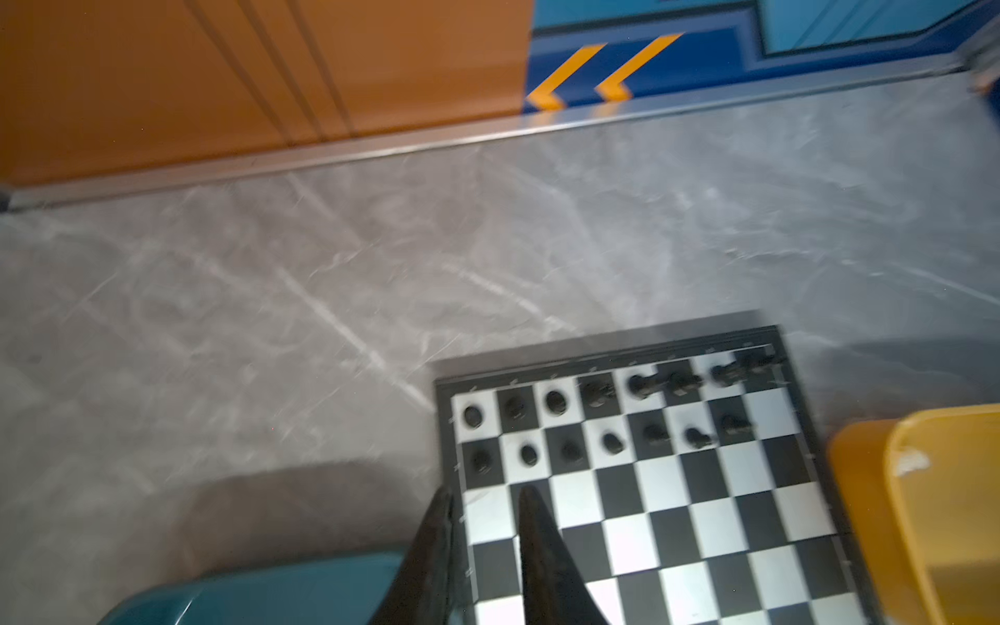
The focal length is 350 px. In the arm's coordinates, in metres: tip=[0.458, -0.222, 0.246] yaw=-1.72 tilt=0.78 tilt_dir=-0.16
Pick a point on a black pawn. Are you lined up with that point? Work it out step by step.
Black pawn: at (529, 457)
Where the gripper would land if lowered straight down: (481, 455)
Error right in the picture ≈ 0.040 m
Error up in the picture ≈ -0.001 m
Picture right, in the arm's axes = (cos(yaw), sin(yaw)) = (cos(-1.72), sin(-1.72)) = (-0.149, -0.989)
Picture up, in the arm's axes = (-sin(yaw), cos(yaw)) = (0.989, -0.149)
Move = error right * picture right + error up * picture up = 0.040 * (-0.149, -0.989) + (-0.001) * (0.989, -0.149) = (-0.007, -0.039) m
Target = tip + move = (0.458, -0.222) + (-0.007, -0.039) = (0.451, -0.261) m
Length of the move = sqrt((-0.007)^2 + (-0.039)^2) = 0.040 m
Lined up (within 0.02 m)? 0.040 >= 0.02, so no
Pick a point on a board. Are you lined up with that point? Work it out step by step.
Board: at (706, 535)
Where the gripper would land if lowered straight down: (481, 455)
Error right in the picture ≈ 0.177 m
Error up in the picture ≈ -0.056 m
Picture right, in the arm's axes = (cos(yaw), sin(yaw)) = (cos(-1.72), sin(-1.72)) = (-0.149, -0.989)
Picture up, in the arm's axes = (-sin(yaw), cos(yaw)) = (0.989, -0.149)
Move = error right * picture right + error up * picture up = 0.177 * (-0.149, -0.989) + (-0.056) * (0.989, -0.149) = (-0.082, -0.167) m
Target = tip + move = (0.458, -0.222) + (-0.082, -0.167) = (0.376, -0.389) m
Length of the move = sqrt((-0.082)^2 + (-0.167)^2) = 0.186 m
Lined up (within 0.02 m)? 0.186 >= 0.02, so no
